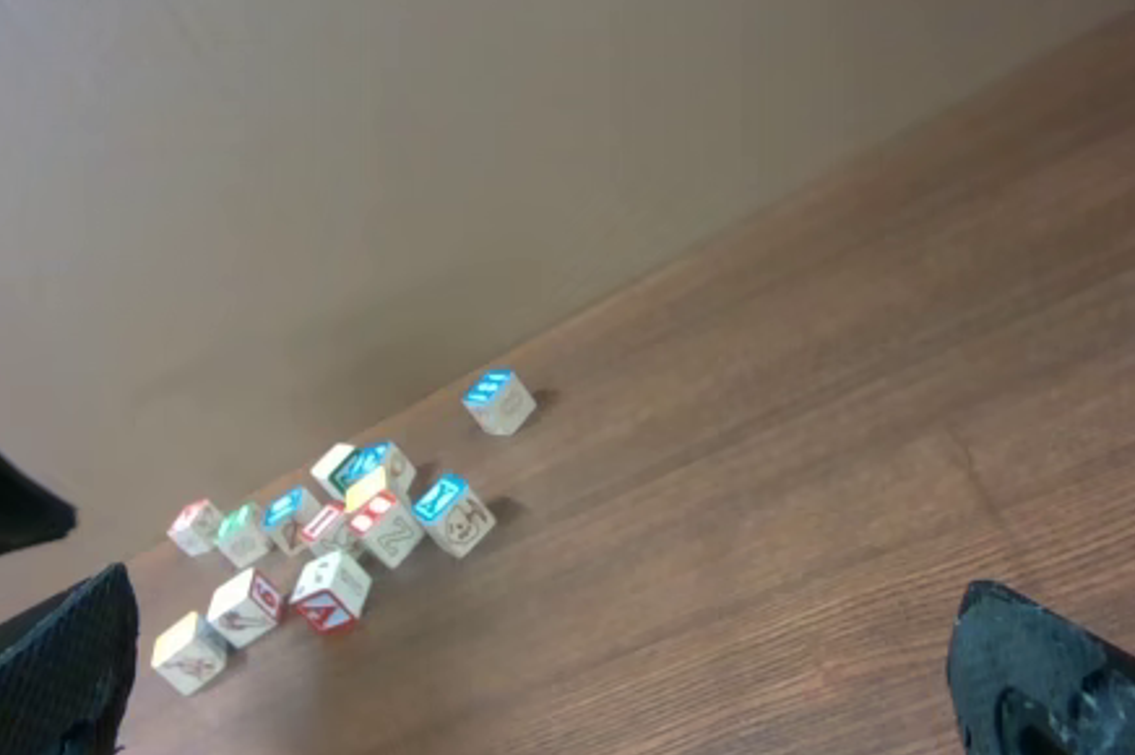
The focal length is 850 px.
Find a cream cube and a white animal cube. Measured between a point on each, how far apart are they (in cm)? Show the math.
Cream cube: pixel (243, 613), depth ≈ 51.3 cm
White animal cube: pixel (191, 649), depth ≈ 50.5 cm
Difference across the image ≈ 3.5 cm
Depth difference = 51.3 - 50.5 = 0.8 cm
Straight-line distance = √(difference across the image² + depth difference²) = √(3.5² + 0.8²) = 3.6 cm
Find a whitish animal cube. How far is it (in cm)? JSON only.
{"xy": [495, 399], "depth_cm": 54.5}
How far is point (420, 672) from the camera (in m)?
0.404
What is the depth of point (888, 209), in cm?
51.0
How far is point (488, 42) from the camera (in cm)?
56.4
